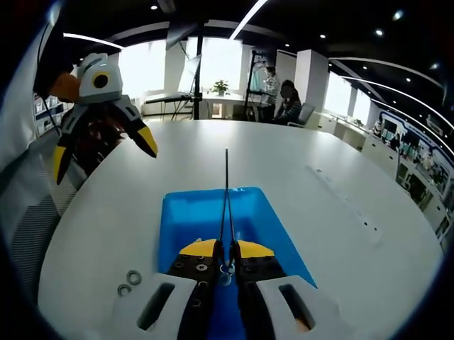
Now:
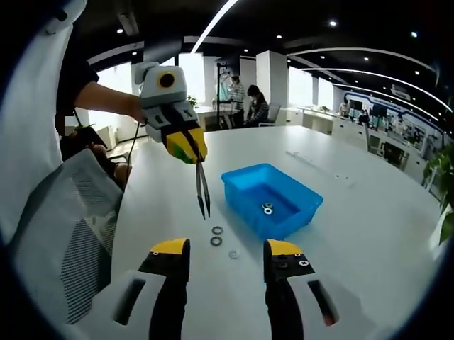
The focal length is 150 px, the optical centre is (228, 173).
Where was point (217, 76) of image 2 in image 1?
[251, 65]
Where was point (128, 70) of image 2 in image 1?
[163, 47]
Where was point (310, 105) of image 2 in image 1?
[344, 116]
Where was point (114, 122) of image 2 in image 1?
[142, 96]
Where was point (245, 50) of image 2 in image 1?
[286, 45]
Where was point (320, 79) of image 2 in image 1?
[359, 91]
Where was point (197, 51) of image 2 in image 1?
[236, 38]
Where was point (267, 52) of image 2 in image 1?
[309, 51]
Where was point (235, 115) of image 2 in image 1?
[265, 108]
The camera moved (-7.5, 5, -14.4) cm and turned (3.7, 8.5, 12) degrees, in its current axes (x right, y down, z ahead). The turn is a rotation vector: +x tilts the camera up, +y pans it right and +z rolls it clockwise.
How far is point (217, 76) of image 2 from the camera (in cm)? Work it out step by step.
In image 1: (251, 65)
Lens distortion: too large to triangulate
Depth: about 173.9 cm
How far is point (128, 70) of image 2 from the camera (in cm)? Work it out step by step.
In image 1: (163, 47)
Lens distortion: too large to triangulate
Depth: about 270.9 cm
